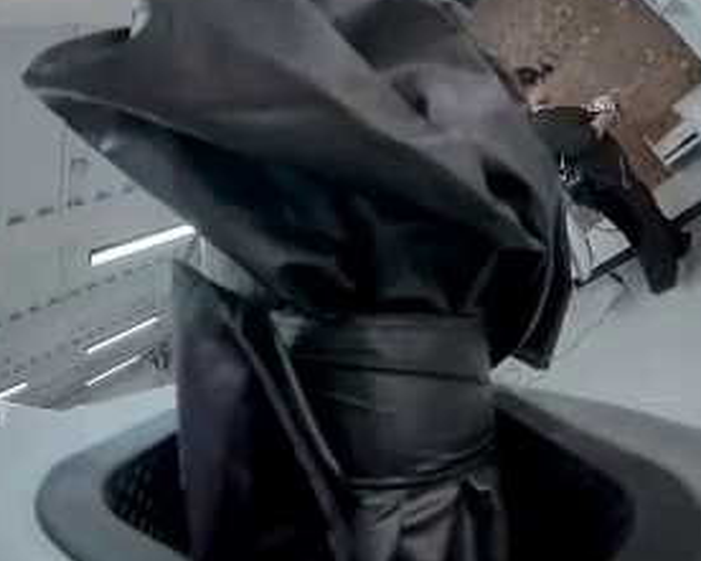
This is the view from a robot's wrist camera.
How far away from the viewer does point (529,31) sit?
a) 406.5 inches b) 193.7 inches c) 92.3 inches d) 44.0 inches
c
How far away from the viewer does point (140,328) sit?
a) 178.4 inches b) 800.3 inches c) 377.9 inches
a
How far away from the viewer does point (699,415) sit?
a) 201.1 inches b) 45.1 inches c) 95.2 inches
b
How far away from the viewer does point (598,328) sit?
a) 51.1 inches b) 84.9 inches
b
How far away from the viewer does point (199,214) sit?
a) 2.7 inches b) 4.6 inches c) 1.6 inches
a
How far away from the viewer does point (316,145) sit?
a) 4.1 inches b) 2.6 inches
b
